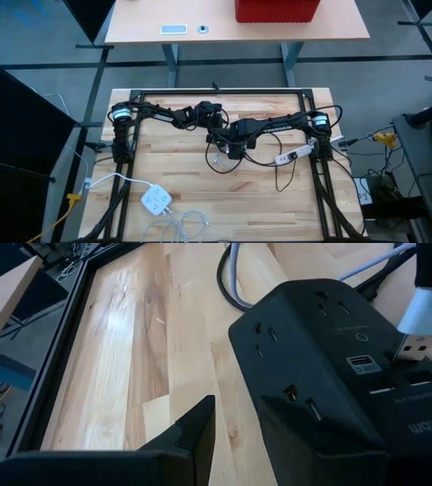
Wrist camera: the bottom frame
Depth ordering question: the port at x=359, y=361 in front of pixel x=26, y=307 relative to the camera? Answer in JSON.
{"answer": true}
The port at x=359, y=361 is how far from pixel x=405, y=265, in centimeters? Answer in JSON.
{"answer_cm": 15.7}
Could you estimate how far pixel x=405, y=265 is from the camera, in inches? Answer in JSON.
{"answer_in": 7.0}
